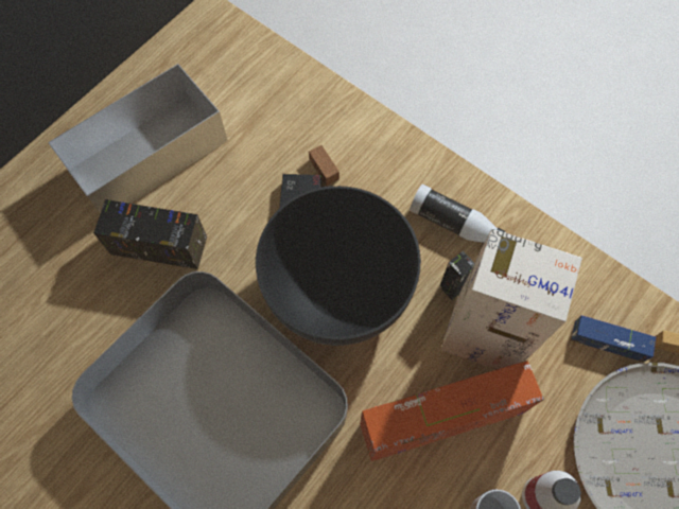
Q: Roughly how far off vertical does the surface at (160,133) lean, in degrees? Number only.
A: 90
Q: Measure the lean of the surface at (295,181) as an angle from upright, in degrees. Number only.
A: 90
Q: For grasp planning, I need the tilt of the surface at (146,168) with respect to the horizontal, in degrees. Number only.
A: 90
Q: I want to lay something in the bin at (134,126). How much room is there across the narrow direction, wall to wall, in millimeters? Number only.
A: 111
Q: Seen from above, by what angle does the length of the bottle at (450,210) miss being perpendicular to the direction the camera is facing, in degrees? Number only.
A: 30
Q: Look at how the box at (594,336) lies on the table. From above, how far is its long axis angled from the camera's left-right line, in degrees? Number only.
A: 18
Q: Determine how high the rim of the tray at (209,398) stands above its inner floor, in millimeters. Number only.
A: 63
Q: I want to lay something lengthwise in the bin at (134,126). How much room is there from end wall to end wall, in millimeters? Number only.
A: 229
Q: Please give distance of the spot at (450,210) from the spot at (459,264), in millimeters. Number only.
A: 121
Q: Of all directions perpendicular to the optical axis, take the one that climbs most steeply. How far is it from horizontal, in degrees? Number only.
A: 23
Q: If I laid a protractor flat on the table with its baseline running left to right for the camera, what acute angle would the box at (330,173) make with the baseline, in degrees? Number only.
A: 60
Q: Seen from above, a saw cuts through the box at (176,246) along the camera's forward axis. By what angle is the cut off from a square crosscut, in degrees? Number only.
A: 10
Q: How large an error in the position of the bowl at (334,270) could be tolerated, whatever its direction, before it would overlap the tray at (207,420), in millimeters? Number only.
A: 12
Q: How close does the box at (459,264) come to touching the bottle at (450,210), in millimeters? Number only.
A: 57
